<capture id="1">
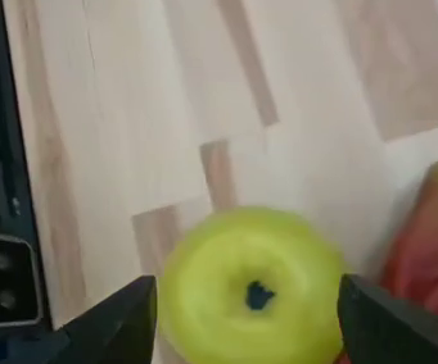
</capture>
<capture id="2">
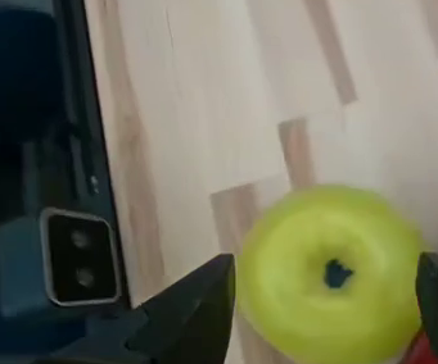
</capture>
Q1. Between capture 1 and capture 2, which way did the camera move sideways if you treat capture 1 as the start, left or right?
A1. left

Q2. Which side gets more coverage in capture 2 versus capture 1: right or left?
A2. left

